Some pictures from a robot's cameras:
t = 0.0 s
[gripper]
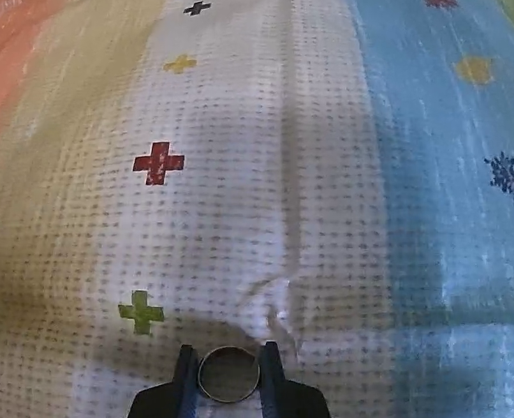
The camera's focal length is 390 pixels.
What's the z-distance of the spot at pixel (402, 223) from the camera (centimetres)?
12.9
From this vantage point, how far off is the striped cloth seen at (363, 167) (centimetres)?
14.1
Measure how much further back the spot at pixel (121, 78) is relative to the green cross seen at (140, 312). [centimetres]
6.1
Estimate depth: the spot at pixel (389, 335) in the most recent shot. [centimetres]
11.1
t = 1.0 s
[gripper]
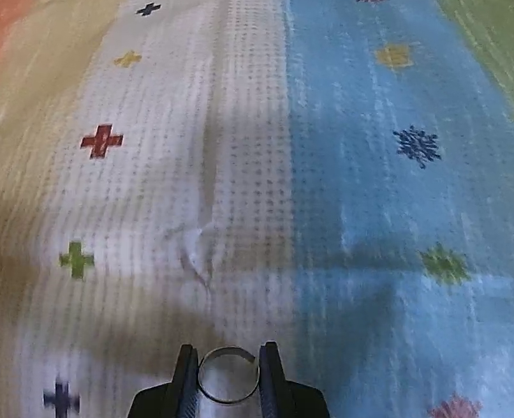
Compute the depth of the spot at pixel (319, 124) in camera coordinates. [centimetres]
17.0
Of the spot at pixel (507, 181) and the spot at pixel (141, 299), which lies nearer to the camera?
spot at pixel (141, 299)
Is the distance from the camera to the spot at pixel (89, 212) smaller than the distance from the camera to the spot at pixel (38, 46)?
Yes.
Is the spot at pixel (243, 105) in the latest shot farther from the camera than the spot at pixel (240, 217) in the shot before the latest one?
Yes.
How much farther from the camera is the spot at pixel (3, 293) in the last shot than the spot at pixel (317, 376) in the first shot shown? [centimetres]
3.1
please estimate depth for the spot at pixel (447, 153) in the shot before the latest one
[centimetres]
14.2
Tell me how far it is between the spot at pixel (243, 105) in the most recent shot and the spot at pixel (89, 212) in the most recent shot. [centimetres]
8.3
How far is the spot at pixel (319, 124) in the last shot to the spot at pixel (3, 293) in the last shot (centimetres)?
15.6
